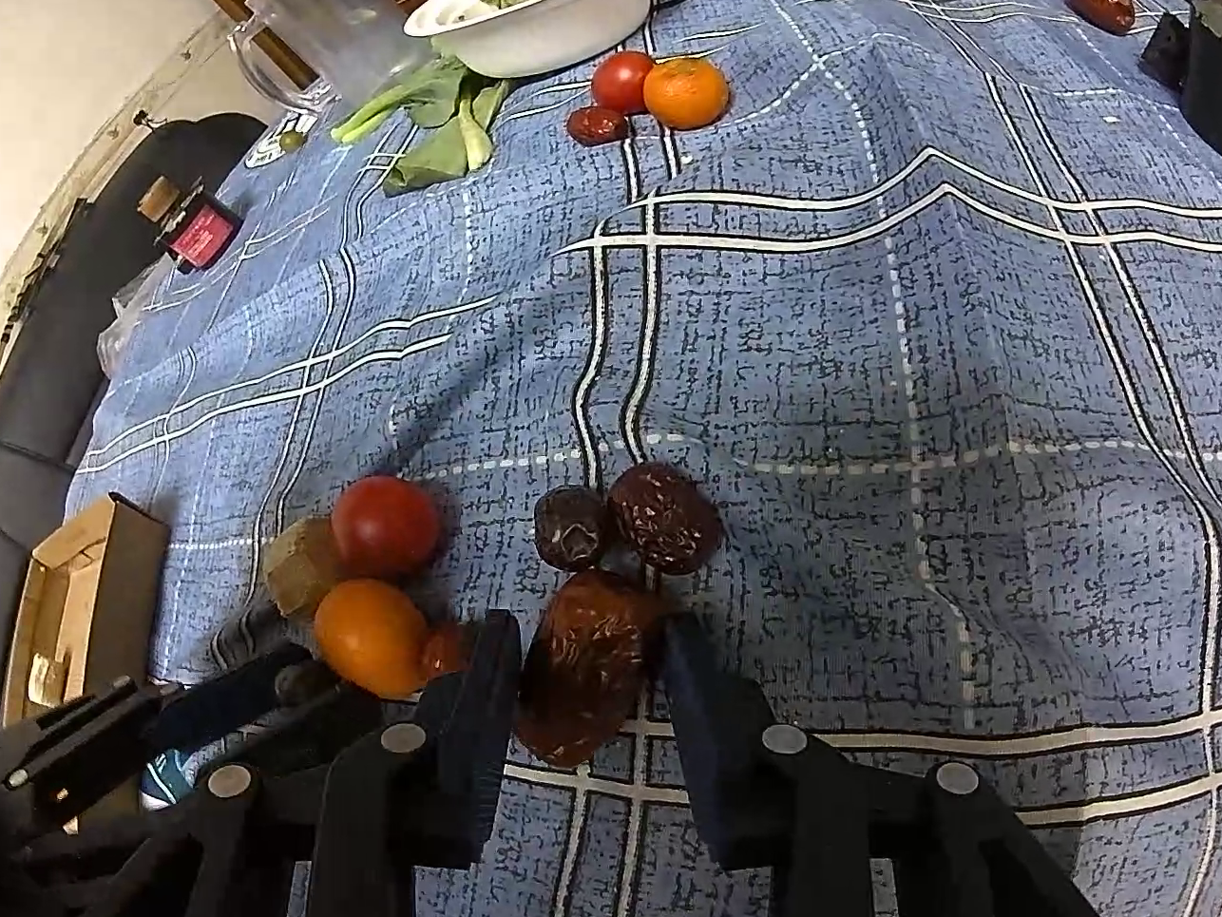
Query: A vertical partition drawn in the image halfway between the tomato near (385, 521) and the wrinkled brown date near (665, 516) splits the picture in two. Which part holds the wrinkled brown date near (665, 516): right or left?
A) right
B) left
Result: A
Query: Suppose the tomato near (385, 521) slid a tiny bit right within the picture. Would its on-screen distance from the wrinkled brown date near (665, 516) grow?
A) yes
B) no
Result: B
